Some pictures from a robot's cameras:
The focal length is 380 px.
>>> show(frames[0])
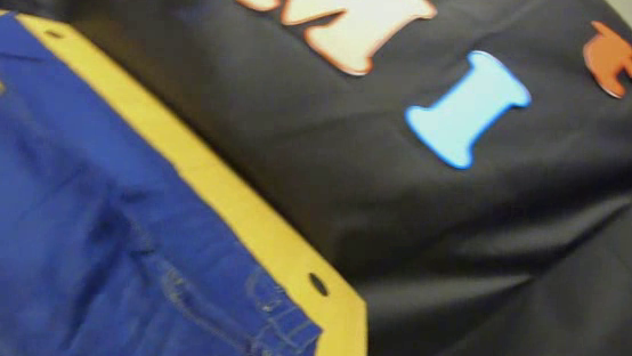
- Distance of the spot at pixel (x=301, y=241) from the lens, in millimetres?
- 699 mm
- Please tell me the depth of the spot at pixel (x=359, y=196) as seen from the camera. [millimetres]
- 690 mm
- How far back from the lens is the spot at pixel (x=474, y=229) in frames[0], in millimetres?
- 682 mm
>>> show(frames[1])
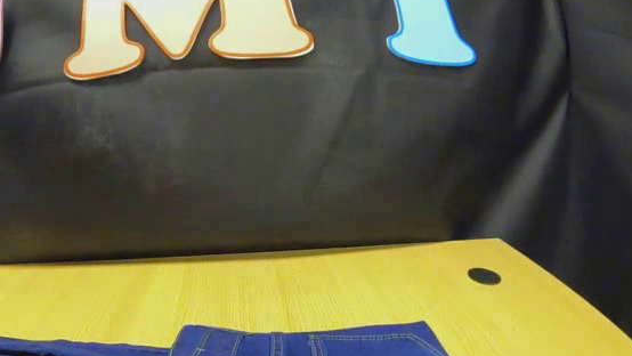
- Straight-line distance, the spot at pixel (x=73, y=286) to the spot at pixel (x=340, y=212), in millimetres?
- 461 mm
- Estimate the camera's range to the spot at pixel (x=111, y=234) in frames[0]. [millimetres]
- 273 mm
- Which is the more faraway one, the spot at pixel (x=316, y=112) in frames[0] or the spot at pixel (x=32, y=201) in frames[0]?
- the spot at pixel (x=316, y=112) in frames[0]
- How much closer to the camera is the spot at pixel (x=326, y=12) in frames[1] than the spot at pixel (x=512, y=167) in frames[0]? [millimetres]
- 122 mm
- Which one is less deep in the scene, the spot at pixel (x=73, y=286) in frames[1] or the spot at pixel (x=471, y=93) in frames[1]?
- the spot at pixel (x=73, y=286) in frames[1]
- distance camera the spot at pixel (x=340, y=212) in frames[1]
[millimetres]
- 605 mm
